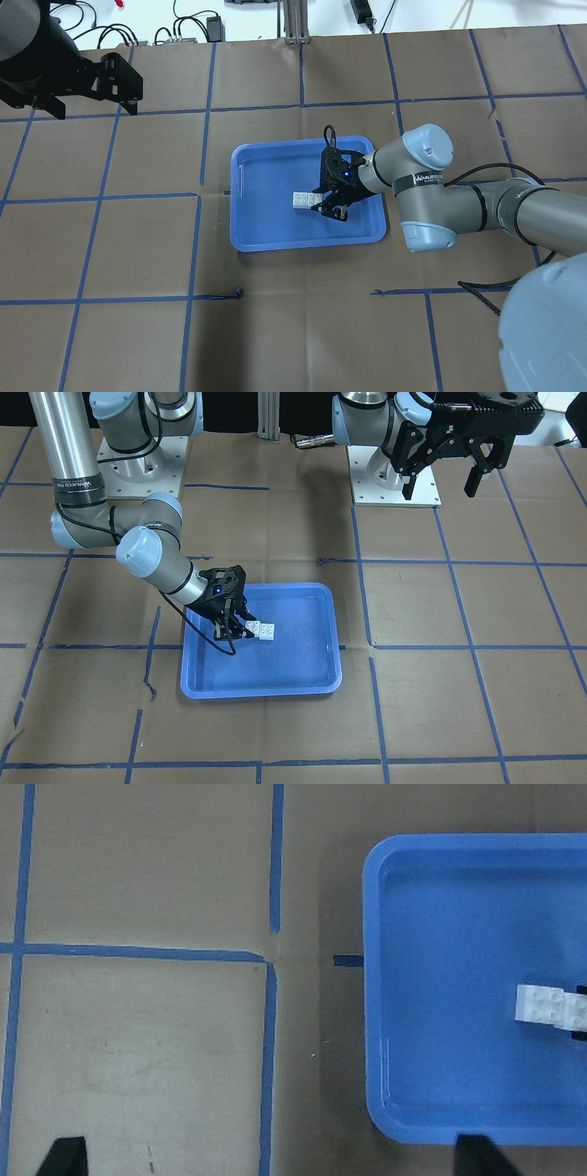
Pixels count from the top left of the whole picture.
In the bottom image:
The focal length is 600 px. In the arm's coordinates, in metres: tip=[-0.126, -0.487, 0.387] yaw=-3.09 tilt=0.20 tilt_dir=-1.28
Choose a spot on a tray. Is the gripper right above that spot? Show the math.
Tray: pixel (372, 1001)
Going straight down, the gripper lands at: (262, 1026)
Error right in the image ~ 0.094 m
Error up in the image ~ 0.023 m
Image right, in the arm's axes = (cos(yaw), sin(yaw)) = (cos(-3.09), sin(-3.09)) = (-0.999, -0.052)
Image up, in the arm's axes = (-sin(yaw), cos(yaw)) = (0.052, -0.999)
Move = error right * image right + error up * image up = 0.094 * (-0.999, -0.052) + 0.023 * (0.052, -0.999) = (-0.093, -0.028) m
New position = tip + move = (-0.126, -0.487) + (-0.093, -0.028) = (-0.219, -0.515) m
Distance to move = sqrt((-0.093)**2 + (-0.028)**2) = 0.097 m
Lined up (within 0.02 m)? 0.097 >= 0.02, so no
